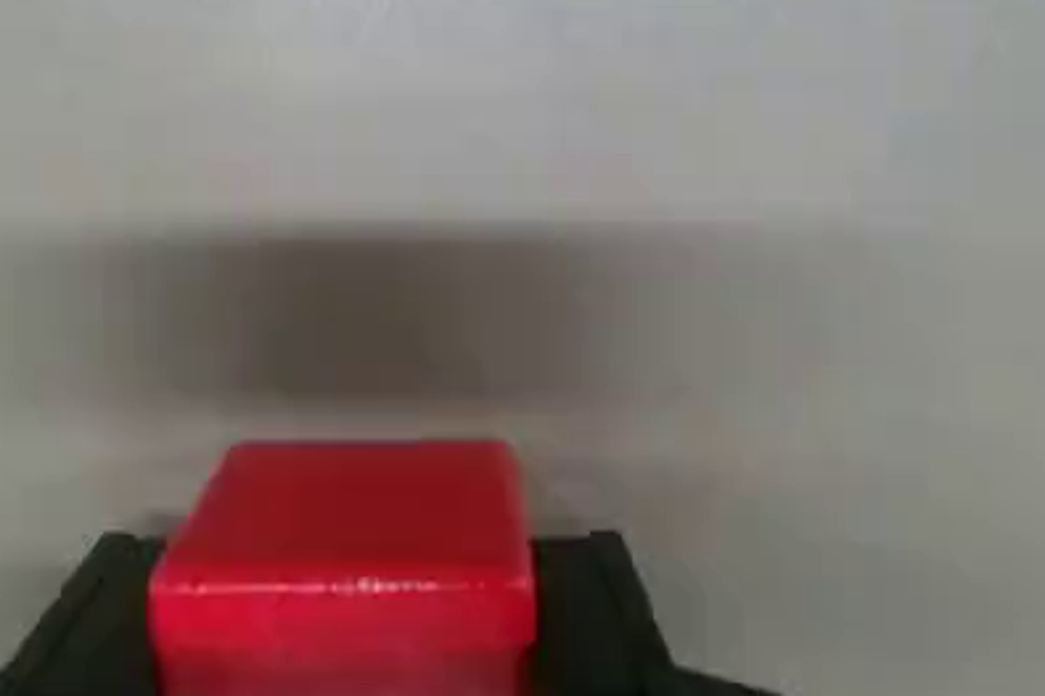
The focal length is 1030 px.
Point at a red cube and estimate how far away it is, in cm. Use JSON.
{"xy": [342, 594], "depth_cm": 11.6}
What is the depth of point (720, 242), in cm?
16.5
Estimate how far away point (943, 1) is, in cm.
16.0
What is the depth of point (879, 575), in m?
0.173
